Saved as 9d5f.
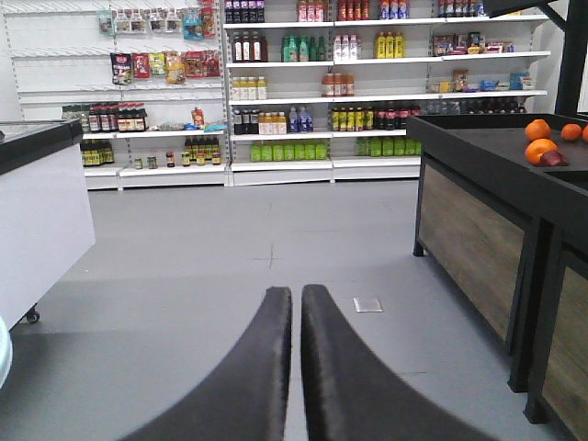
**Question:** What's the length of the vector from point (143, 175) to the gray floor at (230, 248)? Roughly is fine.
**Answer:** 1.6 m

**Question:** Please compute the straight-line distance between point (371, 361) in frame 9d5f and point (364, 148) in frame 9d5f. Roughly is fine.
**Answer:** 4.2 m

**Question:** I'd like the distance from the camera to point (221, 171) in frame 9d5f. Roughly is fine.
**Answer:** 3.9 m

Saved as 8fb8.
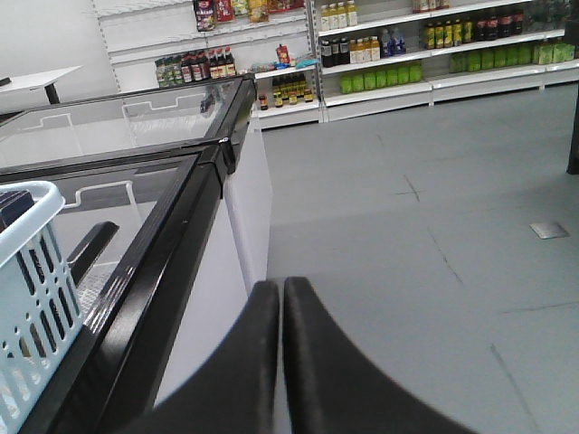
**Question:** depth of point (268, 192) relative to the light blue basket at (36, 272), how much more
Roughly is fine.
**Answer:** 1.4 m

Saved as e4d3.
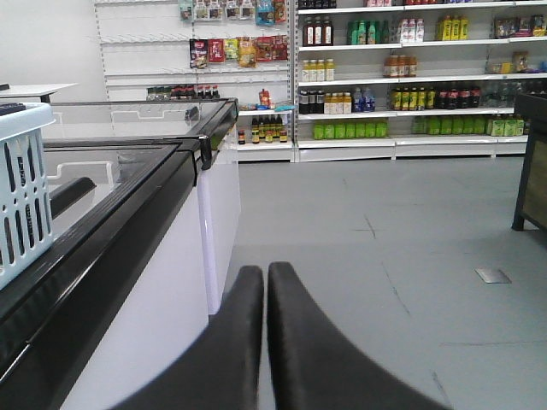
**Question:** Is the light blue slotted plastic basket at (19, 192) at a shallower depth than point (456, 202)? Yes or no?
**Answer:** yes

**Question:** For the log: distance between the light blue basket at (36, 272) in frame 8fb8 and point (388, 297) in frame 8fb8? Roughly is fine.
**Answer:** 1.5 m

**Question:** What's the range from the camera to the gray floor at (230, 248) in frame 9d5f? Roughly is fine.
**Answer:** 2.7 m

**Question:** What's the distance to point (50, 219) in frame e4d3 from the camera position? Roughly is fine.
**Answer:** 0.5 m

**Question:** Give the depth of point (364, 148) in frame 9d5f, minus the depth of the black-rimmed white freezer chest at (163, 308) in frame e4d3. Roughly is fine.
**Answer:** 3.5 m

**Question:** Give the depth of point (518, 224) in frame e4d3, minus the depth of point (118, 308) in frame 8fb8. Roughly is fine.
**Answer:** 1.9 m

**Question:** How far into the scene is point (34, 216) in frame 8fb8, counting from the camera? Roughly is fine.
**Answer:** 0.4 m

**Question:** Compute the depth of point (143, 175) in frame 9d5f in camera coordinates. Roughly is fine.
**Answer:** 3.9 m

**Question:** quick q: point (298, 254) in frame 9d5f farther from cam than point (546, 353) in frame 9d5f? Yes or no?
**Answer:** yes

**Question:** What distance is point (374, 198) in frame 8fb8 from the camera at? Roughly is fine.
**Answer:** 2.4 m

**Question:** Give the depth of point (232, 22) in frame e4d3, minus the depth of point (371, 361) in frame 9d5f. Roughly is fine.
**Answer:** 3.9 m

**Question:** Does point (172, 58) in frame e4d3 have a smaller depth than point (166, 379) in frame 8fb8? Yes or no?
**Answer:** no

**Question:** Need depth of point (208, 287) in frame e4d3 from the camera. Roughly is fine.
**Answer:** 1.1 m

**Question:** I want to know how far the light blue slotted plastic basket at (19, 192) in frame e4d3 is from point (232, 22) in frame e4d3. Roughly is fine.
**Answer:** 3.9 m

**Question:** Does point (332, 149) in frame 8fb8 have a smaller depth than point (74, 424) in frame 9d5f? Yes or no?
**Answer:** no

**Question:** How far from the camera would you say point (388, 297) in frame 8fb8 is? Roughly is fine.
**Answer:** 1.7 m

